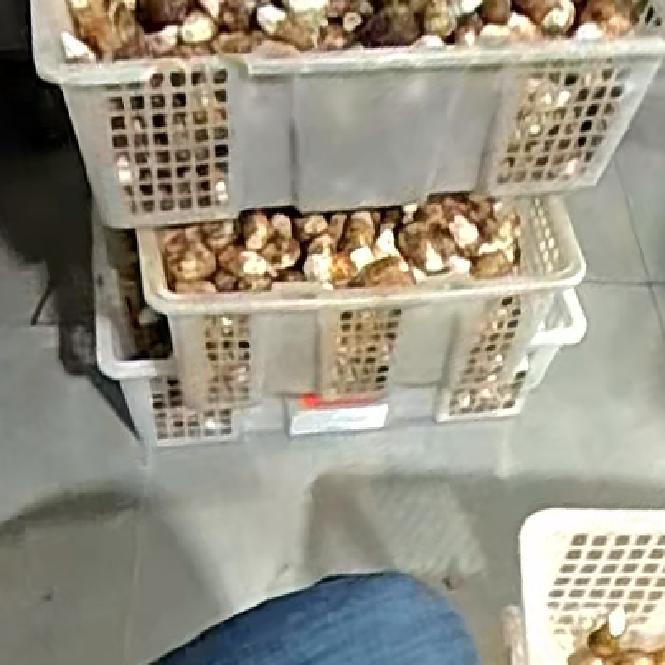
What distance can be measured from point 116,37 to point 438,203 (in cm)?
28.6

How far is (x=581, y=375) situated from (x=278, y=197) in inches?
17.53

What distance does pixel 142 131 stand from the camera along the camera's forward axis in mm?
734

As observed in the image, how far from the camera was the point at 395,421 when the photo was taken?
3.486ft

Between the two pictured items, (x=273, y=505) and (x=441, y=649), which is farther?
(x=273, y=505)

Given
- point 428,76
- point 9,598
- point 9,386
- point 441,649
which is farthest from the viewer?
point 9,386

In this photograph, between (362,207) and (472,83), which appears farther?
(362,207)

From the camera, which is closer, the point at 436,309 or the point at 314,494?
the point at 436,309

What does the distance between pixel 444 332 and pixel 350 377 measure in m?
0.096

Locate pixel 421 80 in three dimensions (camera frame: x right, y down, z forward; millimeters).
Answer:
(63, -178, 727)

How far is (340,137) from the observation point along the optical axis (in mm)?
766

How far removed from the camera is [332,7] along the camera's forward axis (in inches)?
29.91

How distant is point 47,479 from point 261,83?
576 mm

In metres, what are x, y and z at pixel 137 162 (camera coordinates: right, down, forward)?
(-0.142, -0.124, 0.757)

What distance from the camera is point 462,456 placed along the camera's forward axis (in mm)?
1053

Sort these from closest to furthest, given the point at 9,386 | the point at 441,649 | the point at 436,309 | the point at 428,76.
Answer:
the point at 441,649 < the point at 428,76 < the point at 436,309 < the point at 9,386

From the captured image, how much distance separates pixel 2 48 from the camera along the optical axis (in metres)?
1.221

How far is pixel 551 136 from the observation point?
0.801 metres

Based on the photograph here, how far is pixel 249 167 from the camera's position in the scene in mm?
779

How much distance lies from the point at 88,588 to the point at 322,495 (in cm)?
24.3

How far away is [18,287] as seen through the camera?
3.940 feet

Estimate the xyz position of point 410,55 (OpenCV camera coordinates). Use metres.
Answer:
(0.053, -0.190, 0.706)

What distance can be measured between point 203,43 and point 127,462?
0.520m
